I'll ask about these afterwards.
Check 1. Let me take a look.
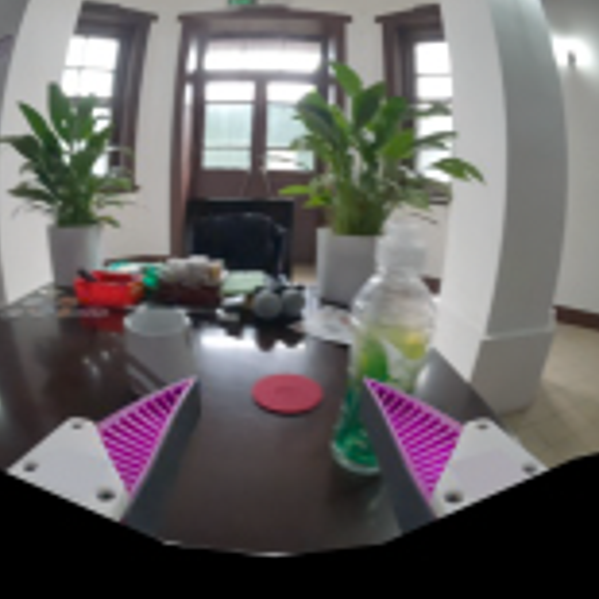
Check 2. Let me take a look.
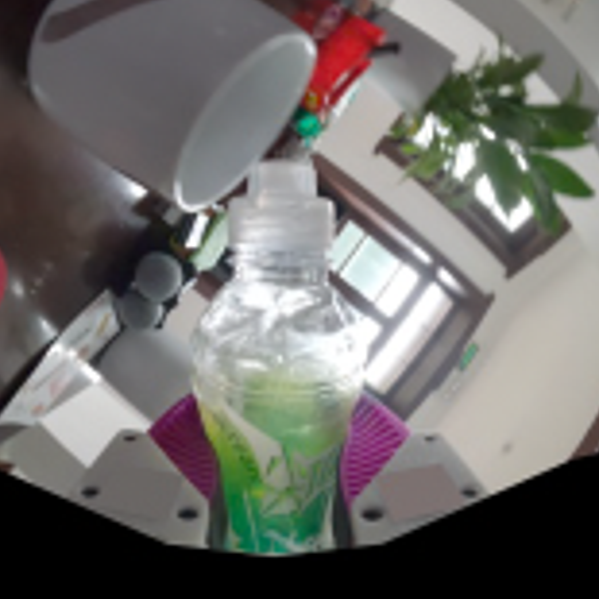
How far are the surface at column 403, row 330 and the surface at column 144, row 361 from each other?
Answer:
Approx. 4.1 metres.
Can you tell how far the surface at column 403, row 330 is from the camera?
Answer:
Approx. 4.1 metres.
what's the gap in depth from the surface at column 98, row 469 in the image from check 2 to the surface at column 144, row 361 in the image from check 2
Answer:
Approx. 0.2 metres.
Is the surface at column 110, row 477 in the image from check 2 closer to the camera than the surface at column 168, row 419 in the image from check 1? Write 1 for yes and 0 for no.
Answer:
1
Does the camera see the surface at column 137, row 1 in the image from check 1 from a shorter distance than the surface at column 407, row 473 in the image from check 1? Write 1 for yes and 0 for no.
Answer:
0
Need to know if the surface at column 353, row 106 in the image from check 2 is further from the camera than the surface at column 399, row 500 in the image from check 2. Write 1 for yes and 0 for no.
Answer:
1
